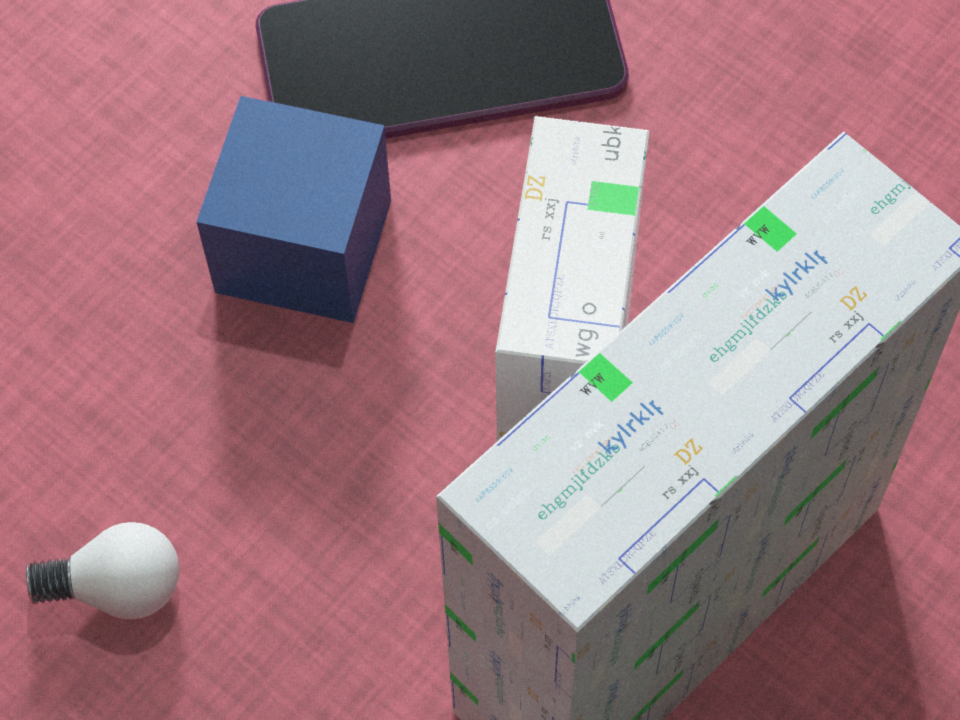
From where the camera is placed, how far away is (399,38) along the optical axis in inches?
37.57

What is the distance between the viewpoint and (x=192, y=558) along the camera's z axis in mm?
859

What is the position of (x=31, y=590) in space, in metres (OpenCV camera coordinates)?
(-0.170, 0.087, 0.829)

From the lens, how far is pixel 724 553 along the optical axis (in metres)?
0.697

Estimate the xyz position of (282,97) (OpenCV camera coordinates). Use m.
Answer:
(-0.085, -0.113, 0.942)

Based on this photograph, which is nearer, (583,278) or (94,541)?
(583,278)

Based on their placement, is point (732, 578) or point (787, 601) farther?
point (787, 601)

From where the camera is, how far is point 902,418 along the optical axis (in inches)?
30.18

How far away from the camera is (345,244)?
85.1cm

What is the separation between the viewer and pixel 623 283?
71.3 centimetres

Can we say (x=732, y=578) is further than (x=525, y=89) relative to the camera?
No

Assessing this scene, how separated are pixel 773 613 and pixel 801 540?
2.78 inches

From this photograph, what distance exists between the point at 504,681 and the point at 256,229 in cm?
22.3

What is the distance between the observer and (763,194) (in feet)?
3.043

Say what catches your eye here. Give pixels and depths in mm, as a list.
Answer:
- block (296, 208): 858 mm
- box (700, 455): 641 mm

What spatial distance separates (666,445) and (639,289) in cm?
27.2

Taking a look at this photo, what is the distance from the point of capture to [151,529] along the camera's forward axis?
83.4 centimetres

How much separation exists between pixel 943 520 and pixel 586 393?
266mm
